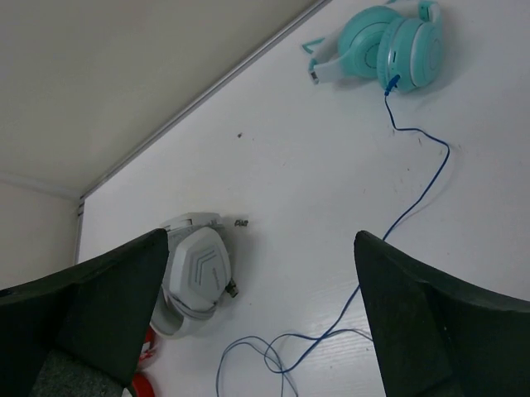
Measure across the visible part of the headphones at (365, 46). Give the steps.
Physical size ≈ 16.7 cm
Opposite edges: (317, 46), (442, 46)
Size in the image = 442 - 317 = 125 px
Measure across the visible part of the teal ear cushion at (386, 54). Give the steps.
Physical size ≈ 7.4 cm
Opposite edges: (380, 84), (395, 19)
Size in the image = sqrt((395 - 380)^2 + (84 - 19)^2) = 67 px
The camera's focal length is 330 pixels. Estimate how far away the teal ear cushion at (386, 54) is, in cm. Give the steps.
Depth = focal length * physical size / size in the image = 330 * 7.4 / 67 = 36.4 cm
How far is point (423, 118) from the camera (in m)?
0.391
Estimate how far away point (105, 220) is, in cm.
80.3
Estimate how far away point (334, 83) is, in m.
0.492
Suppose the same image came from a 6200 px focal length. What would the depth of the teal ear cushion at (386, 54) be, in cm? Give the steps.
Depth = focal length * physical size / size in the image = 6200 * 7.4 / 67 = 684.8 cm
